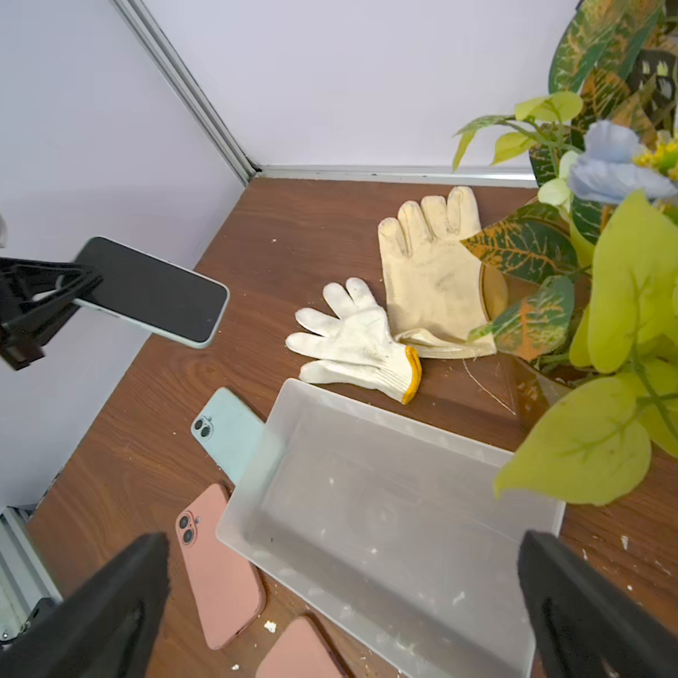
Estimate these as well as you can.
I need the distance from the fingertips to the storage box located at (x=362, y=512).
322 mm
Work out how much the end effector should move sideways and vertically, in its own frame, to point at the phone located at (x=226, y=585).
left: 105 mm / down: 321 mm
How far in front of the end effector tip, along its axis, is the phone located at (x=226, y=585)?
197 mm
